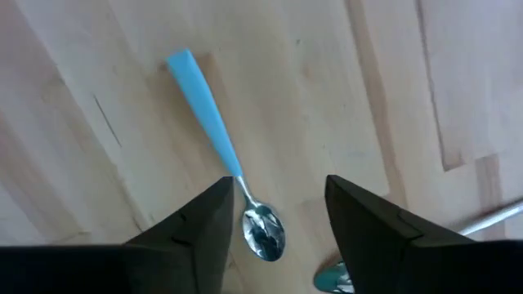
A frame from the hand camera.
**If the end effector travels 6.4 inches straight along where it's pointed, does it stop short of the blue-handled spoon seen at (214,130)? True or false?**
false

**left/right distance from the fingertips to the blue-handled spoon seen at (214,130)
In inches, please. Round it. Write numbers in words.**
left: two inches

